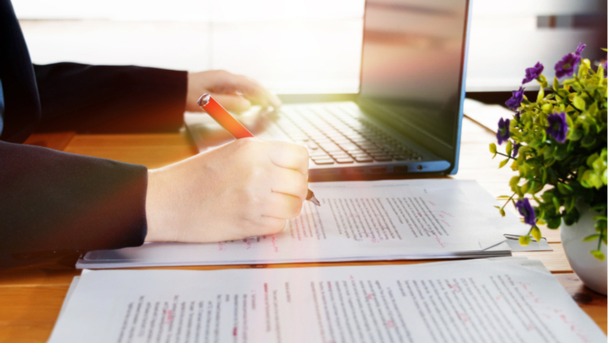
Q: What's the grasp width for the red pen at [233, 125]? Report lengths in cm. Roughly is fine.
A: 1 cm
Q: Actual length of the paper document at [351, 228], please. Report lengths in cm. Roughly is fine.
A: 29 cm
Q: Tell me how far into the scene the red pen at [233, 125] sits, measured from the camera. Report lengths in cm. Roughly is fine.
A: 45 cm
Q: Of the two, the paper document at [351, 228] and the laptop keyboard at [340, 136], which one is farther back?
A: the laptop keyboard
